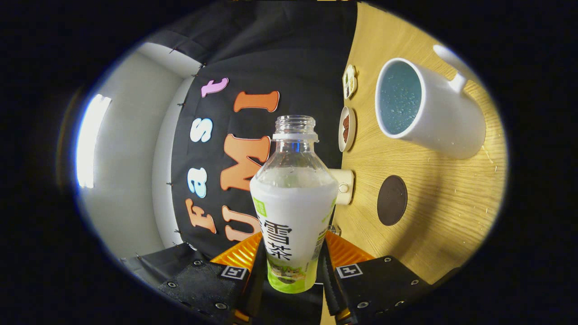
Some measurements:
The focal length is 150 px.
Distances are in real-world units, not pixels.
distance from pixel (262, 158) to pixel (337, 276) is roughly 73 cm
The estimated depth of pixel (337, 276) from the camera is 6 cm.
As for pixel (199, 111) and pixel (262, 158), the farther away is pixel (199, 111).
